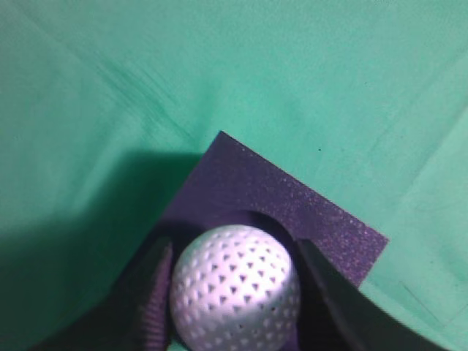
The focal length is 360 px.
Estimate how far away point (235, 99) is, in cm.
25.6
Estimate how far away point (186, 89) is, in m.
0.263
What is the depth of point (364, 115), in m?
0.240
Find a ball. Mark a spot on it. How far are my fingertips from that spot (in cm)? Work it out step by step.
Where the fingertips would meet: pixel (232, 237), depth ~ 12.1 cm
Ball: pixel (235, 289), depth ~ 9.6 cm
Forward = object depth - fingertip depth = 9.6 - 12.1 = -2.5 cm
Right of the fingertips ~ 0.1 cm
Down from the fingertips ~ 0.8 cm
Total distance = sqrt(forward**2 + right**2 + down**2) = sqrt((-2.5)**2 + 0.1**2 + 0.8**2) = 2.6 cm
